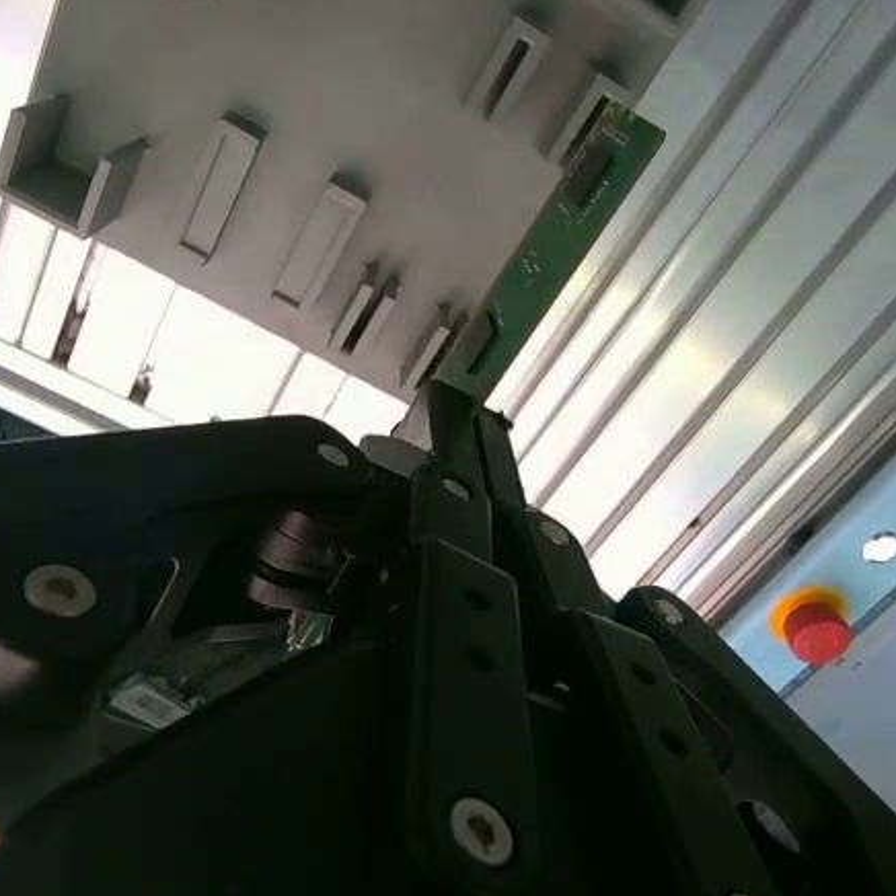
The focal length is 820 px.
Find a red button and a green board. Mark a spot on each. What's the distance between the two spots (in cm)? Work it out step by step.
Red button: pixel (818, 636), depth ≈ 38.7 cm
Green board: pixel (603, 169), depth ≈ 17.0 cm
Gap in the image plane ≈ 21.0 cm
Depth gap = 38.7 - 17.0 = 21.7 cm
Straight-line distance = √(gap in the image plane² + depth gap²) = √(21.0² + 21.7²) = 30.2 cm
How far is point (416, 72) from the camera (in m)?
0.308
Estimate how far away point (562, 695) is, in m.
0.100
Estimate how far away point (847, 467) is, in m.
0.397
